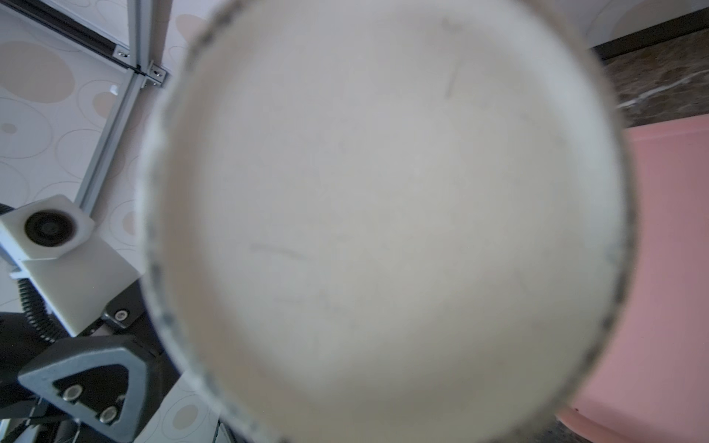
Prompt: Compute the depth of the spot at pixel <86, 287> in camera coordinates. Use cm. Round it. Reply in plain English.
Response: That's 17 centimeters.

Prompt: From this vantage point, how far off is the spot at pixel <121, 157> in cm? Round it. Reply in plain English.
Response: Approximately 57 centimeters.

Prompt: Which of the spot at pixel <197, 24> and the spot at pixel <108, 202> is at the greater distance from the camera? Reply in plain English.
Response: I'd go with the spot at pixel <108, 202>.

Prompt: For the spot at pixel <62, 272> and the spot at pixel <116, 100>, which is farther from the camera? Reply in plain English.
Response: Looks like the spot at pixel <116, 100>.

Prompt: How far is the spot at pixel <101, 258> from where the picture was taken in cm? Round it. Reply in plain English.
Response: Estimated at 18 centimeters.

